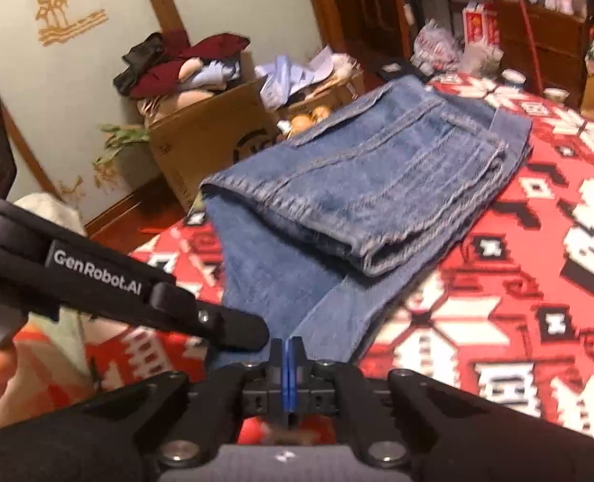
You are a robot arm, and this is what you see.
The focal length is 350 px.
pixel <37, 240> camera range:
10 centimeters
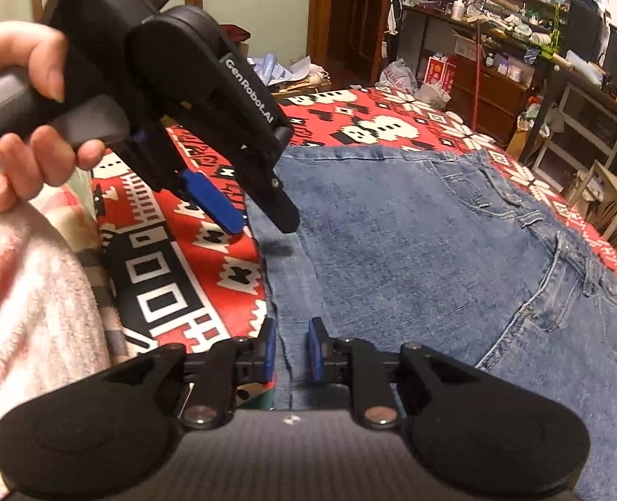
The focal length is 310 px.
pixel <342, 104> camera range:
43 centimeters
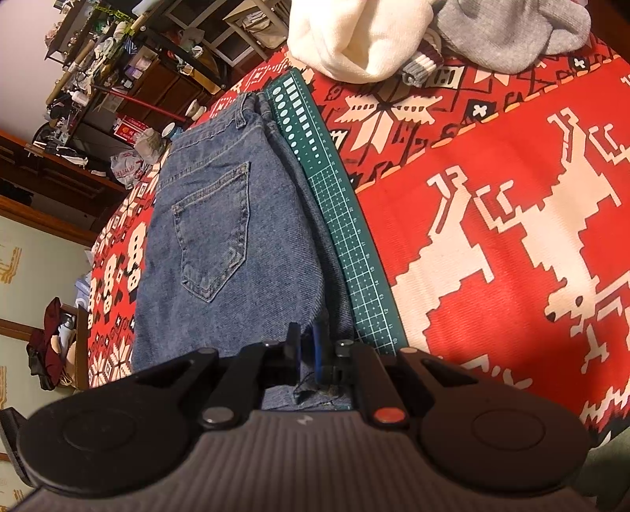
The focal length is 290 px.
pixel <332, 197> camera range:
23 centimeters
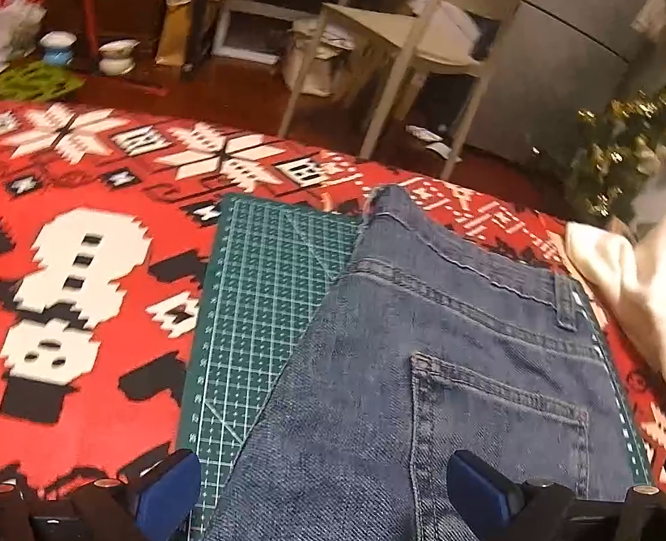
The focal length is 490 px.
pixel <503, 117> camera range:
161 centimeters
